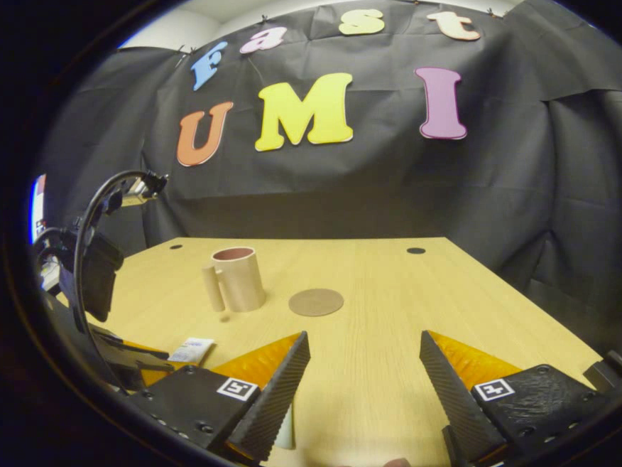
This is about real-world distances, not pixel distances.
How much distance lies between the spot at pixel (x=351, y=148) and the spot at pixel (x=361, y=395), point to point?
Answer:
685 millimeters
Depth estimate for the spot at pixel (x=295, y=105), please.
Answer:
702 millimeters
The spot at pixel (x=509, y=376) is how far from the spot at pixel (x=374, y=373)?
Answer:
157 millimeters
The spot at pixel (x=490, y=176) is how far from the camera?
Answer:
518 millimeters
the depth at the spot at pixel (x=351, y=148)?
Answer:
654 millimeters
